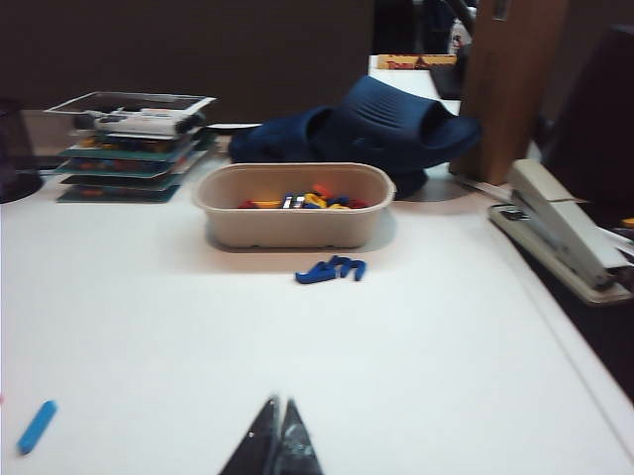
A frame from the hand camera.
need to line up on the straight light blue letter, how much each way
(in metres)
Roughly 0.154 m left and 0.144 m down.
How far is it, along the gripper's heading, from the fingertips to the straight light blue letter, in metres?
I'd say 0.096 m.
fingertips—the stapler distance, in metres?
The fingertips are 0.355 m from the stapler.
